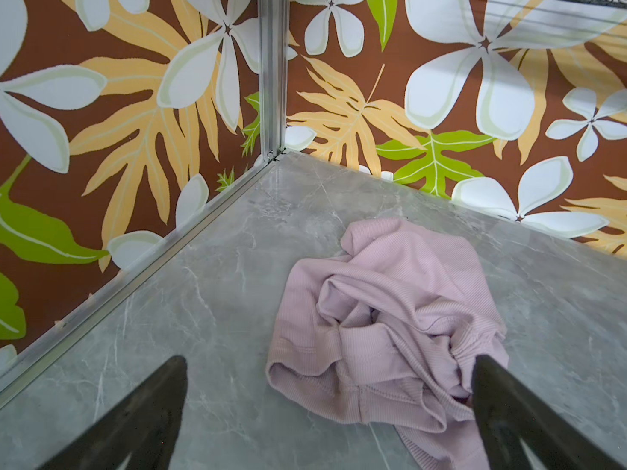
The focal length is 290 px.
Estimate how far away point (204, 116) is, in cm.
41.3
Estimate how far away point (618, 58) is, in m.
0.355
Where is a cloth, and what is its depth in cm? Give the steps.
Pixel: (388, 319)
Endpoints: (276, 319), (507, 362)
Size in the image = √((507 - 276)² + (362 - 319)²) = 235 px
True size ≈ 20.4 cm
Depth = focal length · true size / size in the image = 290 · 20.4 / 235 = 25.2 cm
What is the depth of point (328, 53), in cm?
48.1
